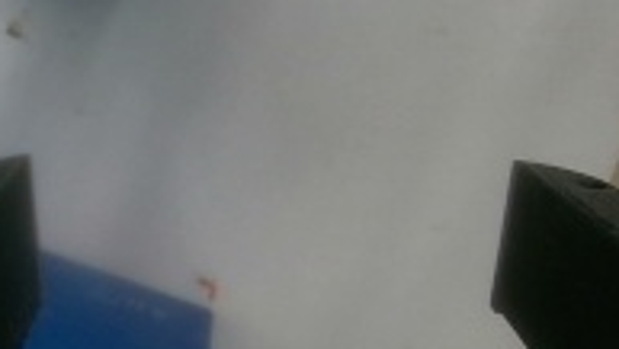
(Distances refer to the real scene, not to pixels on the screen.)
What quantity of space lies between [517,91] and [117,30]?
0.550 feet

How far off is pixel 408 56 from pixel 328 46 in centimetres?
3.3

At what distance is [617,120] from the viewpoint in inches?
12.26

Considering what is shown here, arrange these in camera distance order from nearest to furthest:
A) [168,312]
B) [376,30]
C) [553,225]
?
[553,225] < [168,312] < [376,30]

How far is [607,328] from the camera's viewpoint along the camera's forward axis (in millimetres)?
88

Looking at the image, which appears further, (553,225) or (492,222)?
(492,222)

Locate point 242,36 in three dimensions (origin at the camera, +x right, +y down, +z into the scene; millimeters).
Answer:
(-29, -57, 287)

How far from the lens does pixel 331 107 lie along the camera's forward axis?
0.295 m

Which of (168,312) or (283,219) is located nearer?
(168,312)

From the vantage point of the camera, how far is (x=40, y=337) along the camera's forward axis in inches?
7.99

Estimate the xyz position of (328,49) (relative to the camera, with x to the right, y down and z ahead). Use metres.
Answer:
(0.007, -0.051, 0.292)

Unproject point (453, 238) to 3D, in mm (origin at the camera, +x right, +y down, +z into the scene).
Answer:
(59, 27, 309)

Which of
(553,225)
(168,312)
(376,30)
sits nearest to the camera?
(553,225)

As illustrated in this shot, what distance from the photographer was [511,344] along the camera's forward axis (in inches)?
12.52

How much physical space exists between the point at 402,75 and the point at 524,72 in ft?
0.164

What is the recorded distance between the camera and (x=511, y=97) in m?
0.304

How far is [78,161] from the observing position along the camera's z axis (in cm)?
28.4

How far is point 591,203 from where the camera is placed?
9.3 cm

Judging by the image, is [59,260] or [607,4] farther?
[607,4]

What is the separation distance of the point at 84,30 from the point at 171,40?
0.036 meters

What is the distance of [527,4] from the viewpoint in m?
0.301

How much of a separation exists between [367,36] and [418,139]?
48 millimetres

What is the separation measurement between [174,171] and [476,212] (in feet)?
0.422
